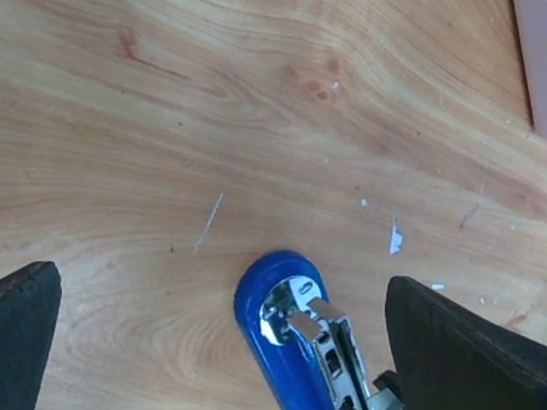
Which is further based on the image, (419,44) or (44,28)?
(419,44)

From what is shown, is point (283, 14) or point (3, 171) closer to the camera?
point (3, 171)

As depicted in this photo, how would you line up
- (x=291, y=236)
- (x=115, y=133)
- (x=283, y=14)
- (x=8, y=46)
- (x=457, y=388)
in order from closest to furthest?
1. (x=457, y=388)
2. (x=8, y=46)
3. (x=115, y=133)
4. (x=283, y=14)
5. (x=291, y=236)

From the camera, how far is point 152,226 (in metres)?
0.190

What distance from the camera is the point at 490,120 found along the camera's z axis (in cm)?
27.0

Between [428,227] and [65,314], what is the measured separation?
6.42 inches

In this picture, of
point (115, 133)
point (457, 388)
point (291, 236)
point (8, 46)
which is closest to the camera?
point (457, 388)

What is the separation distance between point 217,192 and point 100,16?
6.9 centimetres

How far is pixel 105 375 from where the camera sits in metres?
0.194

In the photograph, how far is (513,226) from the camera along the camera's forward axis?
302 mm

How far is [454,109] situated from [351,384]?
12.4 cm

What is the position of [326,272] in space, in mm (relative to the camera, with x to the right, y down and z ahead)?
(21, 28, 239)

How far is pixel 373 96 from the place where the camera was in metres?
0.228

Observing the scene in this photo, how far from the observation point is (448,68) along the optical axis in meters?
0.247

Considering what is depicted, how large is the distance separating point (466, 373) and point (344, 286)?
0.145m

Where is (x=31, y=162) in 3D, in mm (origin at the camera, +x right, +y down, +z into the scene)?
(-71, -12, 163)

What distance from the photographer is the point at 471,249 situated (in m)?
0.288

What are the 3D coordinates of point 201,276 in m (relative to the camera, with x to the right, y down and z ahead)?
(-0.026, 0.026, 0.206)

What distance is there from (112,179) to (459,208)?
167 millimetres

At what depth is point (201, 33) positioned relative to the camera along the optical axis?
0.598 feet

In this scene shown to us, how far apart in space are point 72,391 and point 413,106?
170mm

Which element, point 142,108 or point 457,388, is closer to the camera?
point 457,388

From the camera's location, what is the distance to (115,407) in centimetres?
20.0
